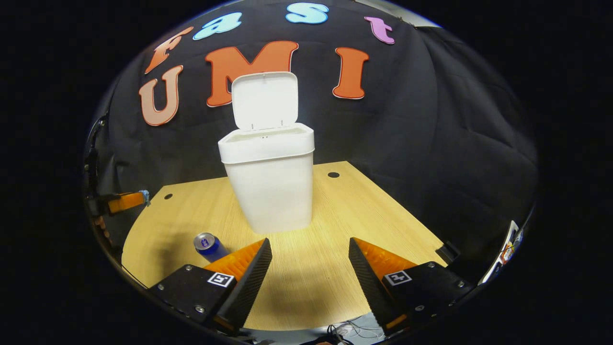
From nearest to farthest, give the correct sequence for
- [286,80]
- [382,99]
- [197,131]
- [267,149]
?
[267,149], [286,80], [197,131], [382,99]

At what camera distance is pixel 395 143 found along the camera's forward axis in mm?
663

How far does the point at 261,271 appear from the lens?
103mm

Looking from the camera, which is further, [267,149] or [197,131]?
[197,131]

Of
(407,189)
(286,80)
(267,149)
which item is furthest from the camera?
(407,189)

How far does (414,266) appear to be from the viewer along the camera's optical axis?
0.066 meters

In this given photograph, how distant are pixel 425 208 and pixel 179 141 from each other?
1289mm

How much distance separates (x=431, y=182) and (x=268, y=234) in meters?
0.766

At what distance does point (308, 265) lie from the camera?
28.8cm

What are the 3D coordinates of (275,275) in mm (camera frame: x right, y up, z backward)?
(-67, -239, -261)

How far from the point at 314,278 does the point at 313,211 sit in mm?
243

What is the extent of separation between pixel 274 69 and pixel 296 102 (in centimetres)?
22.5

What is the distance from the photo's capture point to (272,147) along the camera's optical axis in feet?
0.848

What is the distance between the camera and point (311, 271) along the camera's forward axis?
0.892 feet

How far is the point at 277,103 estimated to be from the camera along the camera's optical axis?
14.98 inches

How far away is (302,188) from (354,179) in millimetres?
379

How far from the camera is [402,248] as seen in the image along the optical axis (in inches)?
11.63

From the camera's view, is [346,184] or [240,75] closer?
[240,75]

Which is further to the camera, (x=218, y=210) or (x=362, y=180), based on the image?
(x=362, y=180)

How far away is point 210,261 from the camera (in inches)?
8.53

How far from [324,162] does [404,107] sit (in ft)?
1.718

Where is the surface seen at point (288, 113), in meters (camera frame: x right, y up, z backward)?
(-0.053, 0.205, -0.404)

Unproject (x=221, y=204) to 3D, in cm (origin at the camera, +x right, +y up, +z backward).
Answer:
(-32.0, -11.7, -50.3)
